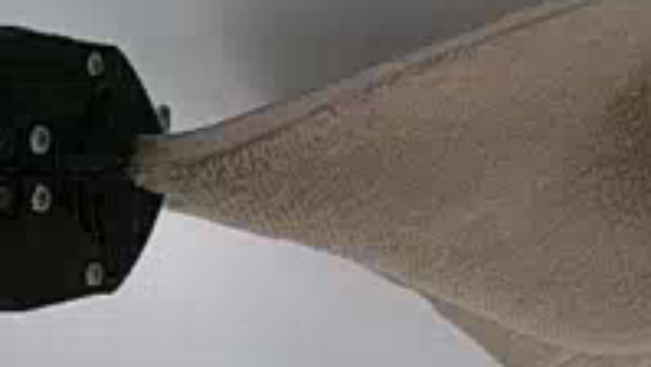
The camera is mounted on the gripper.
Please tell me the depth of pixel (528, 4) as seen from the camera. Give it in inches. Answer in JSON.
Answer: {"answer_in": 9.0}
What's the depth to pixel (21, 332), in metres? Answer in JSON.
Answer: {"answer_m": 0.353}
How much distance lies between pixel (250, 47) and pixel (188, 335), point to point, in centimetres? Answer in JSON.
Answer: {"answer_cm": 15.2}
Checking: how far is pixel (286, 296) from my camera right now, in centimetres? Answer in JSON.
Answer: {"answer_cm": 31.8}
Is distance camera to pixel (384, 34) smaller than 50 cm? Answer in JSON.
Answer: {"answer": true}
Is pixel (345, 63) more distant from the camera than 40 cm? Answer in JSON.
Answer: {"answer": false}
